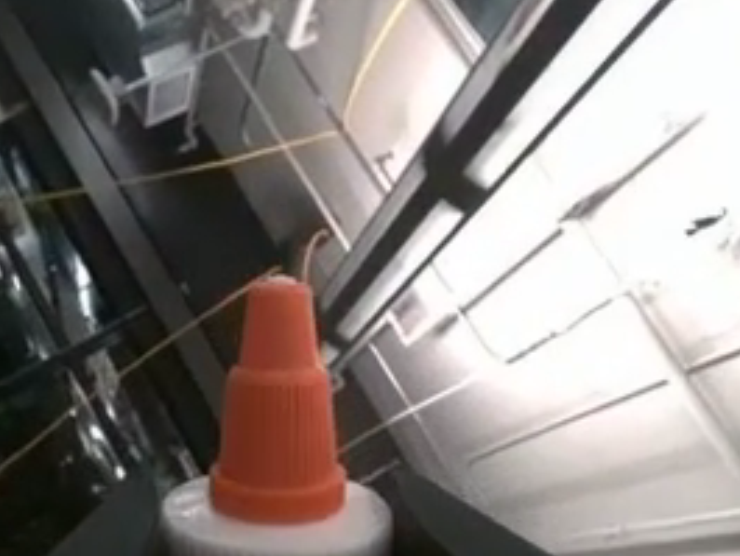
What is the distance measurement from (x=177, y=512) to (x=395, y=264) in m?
2.674

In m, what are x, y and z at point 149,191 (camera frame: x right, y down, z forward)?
(-1.218, -0.478, 4.907)

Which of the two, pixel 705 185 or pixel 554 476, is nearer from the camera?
pixel 705 185

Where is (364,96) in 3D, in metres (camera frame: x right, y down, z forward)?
(-0.045, -0.745, 3.893)

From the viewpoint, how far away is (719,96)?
230.1 centimetres

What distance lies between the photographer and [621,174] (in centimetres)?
272.7

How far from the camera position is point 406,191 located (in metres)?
2.508

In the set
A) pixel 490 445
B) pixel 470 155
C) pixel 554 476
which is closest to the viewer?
pixel 470 155

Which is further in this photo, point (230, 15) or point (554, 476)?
point (230, 15)

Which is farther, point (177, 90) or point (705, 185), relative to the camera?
point (177, 90)

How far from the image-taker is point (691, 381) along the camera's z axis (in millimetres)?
2795

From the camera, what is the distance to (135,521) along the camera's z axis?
86 mm

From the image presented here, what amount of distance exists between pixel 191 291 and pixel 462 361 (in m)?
1.608

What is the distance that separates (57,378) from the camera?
448.7 centimetres

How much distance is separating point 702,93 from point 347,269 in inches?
45.70

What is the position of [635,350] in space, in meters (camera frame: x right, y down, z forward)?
(0.798, 0.233, 2.986)

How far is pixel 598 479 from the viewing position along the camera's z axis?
3439mm

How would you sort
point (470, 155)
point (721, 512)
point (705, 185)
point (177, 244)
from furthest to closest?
1. point (177, 244)
2. point (721, 512)
3. point (705, 185)
4. point (470, 155)

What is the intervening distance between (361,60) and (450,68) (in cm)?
60.9

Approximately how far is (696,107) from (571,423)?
56.83 inches

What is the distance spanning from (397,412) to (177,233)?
60.18 inches

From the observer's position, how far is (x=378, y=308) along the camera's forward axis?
10.017 feet

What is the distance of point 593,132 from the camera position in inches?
109.35
